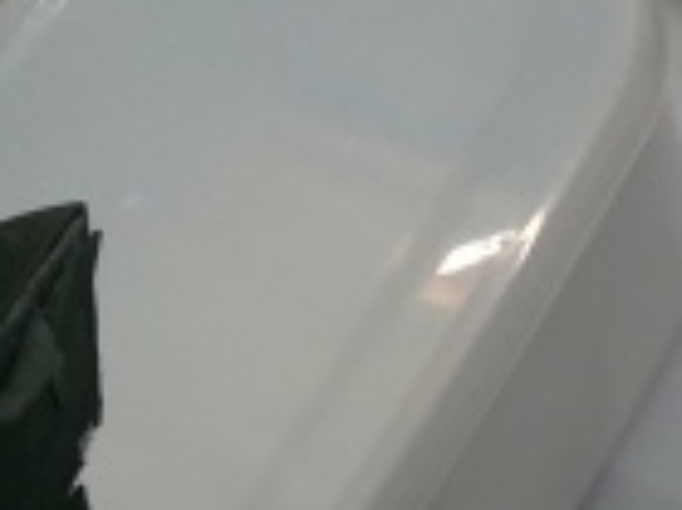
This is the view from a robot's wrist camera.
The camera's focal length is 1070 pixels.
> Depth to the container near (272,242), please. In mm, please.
132
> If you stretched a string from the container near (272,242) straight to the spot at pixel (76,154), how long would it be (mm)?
41
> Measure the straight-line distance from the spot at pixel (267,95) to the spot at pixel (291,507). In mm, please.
56
